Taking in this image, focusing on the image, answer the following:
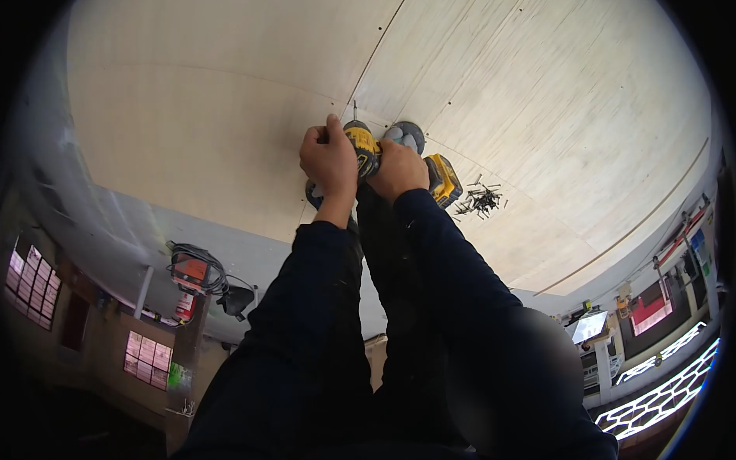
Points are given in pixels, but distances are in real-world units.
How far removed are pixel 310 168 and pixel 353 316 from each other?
30.0 cm

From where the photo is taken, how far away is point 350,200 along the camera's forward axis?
1.078 ft

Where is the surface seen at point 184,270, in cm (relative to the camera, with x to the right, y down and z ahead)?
(-108.8, 24.0, 111.2)

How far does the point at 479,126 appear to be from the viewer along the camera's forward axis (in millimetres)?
554

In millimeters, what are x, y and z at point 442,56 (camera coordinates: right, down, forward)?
(165, -380, 410)

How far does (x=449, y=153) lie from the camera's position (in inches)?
24.86

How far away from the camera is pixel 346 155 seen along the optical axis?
0.318 meters

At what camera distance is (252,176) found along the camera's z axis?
2.310 ft

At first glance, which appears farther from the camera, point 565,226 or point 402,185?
point 565,226

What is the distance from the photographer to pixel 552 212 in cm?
81.7

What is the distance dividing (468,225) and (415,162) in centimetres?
61.7

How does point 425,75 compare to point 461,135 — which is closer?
point 425,75

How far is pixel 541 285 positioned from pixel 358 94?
1780mm

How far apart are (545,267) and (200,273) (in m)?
2.144

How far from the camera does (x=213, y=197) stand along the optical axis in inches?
29.48

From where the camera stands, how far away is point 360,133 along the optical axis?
1.208ft

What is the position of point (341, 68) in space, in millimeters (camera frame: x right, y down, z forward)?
(-57, -355, 443)

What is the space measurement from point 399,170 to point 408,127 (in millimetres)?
256

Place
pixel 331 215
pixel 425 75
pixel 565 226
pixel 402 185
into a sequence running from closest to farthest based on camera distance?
pixel 331 215 → pixel 402 185 → pixel 425 75 → pixel 565 226

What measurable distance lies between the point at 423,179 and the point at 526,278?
141.1 cm

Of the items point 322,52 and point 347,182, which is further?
point 322,52

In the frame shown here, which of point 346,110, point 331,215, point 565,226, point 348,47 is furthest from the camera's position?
point 565,226

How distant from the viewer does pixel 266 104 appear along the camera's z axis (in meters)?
0.502
